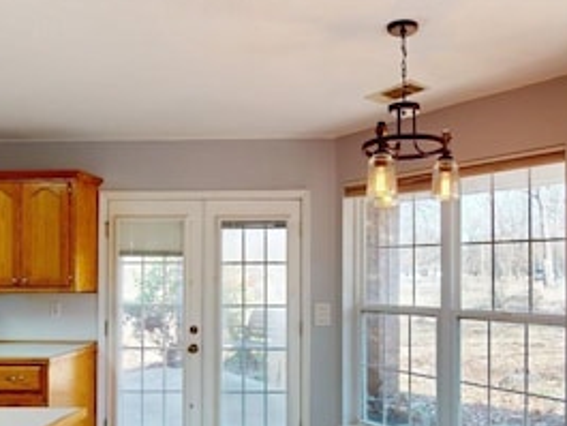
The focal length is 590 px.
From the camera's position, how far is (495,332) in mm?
3162

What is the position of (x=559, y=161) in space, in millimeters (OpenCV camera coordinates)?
(1375, -248, 2865)

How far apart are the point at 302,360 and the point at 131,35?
2541 millimetres

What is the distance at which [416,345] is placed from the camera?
363cm

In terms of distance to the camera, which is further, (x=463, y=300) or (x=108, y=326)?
(x=108, y=326)

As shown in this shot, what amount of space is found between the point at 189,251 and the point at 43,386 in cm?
132

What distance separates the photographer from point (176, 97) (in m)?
3.46

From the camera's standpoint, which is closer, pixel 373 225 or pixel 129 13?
pixel 129 13

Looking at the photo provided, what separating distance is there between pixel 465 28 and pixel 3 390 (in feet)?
11.1

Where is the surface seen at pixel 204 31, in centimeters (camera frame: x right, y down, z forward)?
(-31, -72, 249)

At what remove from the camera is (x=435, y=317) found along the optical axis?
3504mm

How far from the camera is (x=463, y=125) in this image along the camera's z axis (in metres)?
3.37

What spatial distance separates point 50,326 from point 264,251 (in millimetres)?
1692

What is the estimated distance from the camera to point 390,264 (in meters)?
3.87

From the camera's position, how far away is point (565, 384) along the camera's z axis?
2.76 meters

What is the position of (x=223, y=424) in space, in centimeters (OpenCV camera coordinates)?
(-43, 158, 427)

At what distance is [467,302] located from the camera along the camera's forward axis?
333 centimetres

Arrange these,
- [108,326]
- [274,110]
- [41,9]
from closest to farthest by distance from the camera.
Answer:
1. [41,9]
2. [274,110]
3. [108,326]

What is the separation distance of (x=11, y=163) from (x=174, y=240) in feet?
4.41

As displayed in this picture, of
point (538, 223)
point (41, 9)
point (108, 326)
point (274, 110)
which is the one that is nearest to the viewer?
point (41, 9)

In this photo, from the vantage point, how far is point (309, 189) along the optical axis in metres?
4.30

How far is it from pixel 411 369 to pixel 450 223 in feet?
3.19

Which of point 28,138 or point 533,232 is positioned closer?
point 533,232
